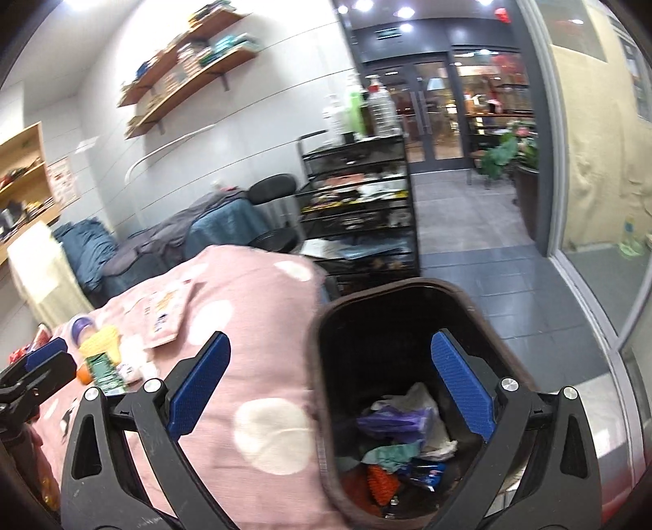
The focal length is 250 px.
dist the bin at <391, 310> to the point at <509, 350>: 18.6 centimeters
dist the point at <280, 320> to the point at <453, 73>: 444.1 centimeters
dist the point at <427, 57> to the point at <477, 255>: 360.0 centimeters
